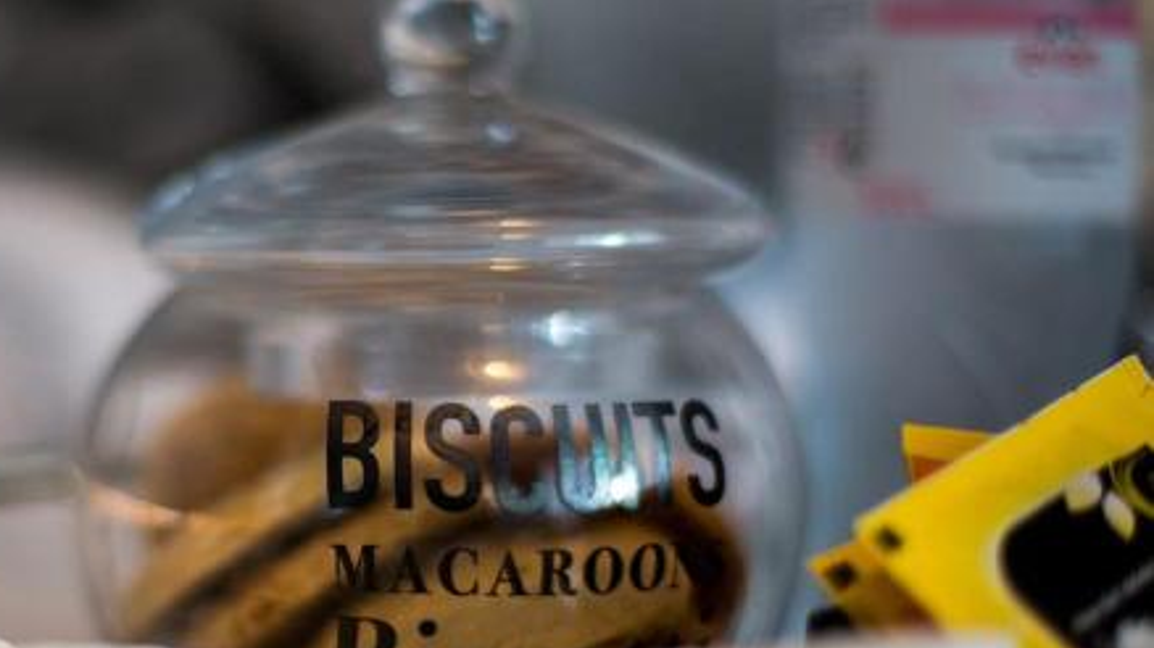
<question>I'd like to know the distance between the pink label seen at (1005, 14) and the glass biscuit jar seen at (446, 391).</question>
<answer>225 mm</answer>
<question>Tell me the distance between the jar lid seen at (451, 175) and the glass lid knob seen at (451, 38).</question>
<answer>62 mm</answer>
